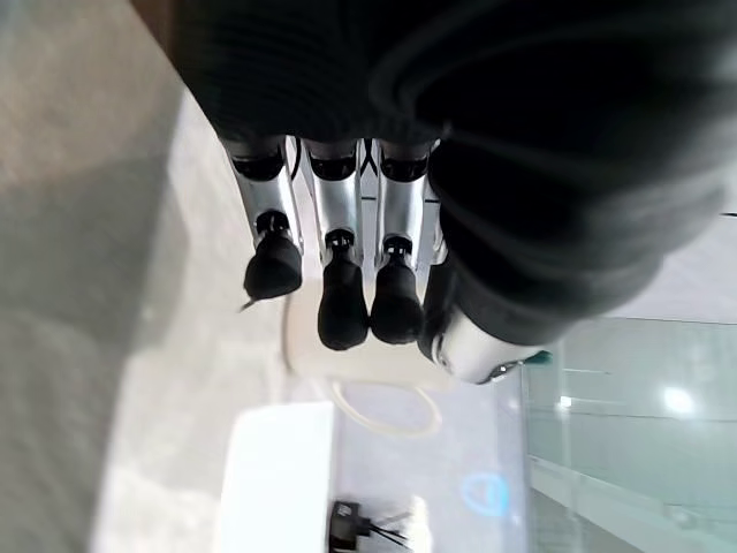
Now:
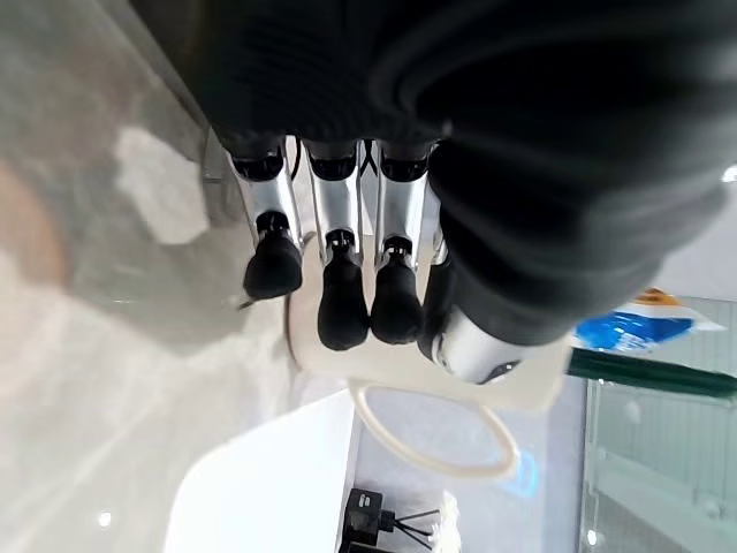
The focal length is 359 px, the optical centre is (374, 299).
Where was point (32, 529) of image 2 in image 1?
[155, 422]
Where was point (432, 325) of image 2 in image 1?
on the gripper
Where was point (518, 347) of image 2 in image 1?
on the gripper
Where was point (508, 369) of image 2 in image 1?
on the gripper
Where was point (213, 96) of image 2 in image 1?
on the gripper
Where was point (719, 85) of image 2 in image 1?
on the gripper
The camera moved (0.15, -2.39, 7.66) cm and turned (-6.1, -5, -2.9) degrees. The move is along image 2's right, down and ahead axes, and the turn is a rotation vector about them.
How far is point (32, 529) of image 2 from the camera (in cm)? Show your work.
Match in image 1: (155, 422)
Lens distortion: small
With the camera's turn undone = (155, 422) rotated by (6.1, 5, 2.9) degrees = (197, 366)
Parallax in x = 197 - 32 = 165 px
Pixels from centre = 197 - 374 = -177 px
Depth = (focal length * move right - pixels from centre * move ahead) / parallax = (359 * 0.15 - (-177) * 7.66) / 165 = (53.85 - (-1355.82)) / 165 = 1409.67 / 165 = 8.5 cm
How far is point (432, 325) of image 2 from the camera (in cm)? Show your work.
Match in image 1: it moves with the camera, so can't triangulate
Estimated depth ~ 12.7 cm
